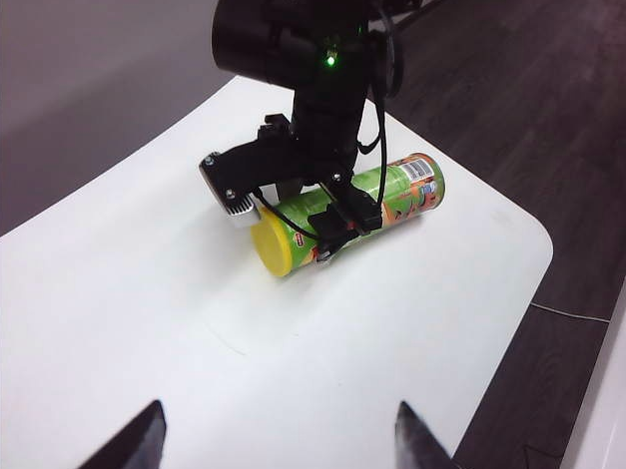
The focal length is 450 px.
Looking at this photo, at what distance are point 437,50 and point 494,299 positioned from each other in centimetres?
157.9

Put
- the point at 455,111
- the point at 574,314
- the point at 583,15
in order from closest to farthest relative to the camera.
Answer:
the point at 574,314
the point at 455,111
the point at 583,15

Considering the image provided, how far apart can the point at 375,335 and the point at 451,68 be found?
1597mm

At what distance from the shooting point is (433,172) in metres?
0.485

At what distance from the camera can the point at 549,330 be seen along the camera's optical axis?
1276mm

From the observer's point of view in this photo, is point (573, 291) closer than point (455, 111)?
Yes

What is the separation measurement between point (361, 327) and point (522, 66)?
183.5 centimetres

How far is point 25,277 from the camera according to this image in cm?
40.4

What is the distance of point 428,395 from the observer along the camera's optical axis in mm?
418

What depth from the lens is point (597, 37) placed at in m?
2.142

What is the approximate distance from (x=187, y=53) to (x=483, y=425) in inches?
43.14

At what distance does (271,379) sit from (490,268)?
0.909ft

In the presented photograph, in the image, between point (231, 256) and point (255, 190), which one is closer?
point (255, 190)

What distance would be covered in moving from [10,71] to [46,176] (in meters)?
0.236

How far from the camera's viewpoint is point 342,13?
0.268 m

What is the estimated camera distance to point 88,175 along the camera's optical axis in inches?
37.71

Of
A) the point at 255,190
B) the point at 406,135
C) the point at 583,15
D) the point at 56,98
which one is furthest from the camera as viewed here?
the point at 583,15

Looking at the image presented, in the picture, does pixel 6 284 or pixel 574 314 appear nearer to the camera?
pixel 6 284

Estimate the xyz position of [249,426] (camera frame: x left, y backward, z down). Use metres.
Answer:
(0.053, -0.376, 0.159)

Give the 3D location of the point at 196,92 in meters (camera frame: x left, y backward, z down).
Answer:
(0.269, -1.057, -0.328)

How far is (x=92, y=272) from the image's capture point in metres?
0.418

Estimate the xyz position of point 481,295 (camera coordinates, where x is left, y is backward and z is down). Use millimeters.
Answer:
(-183, -488, 67)

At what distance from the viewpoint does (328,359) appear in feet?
1.373
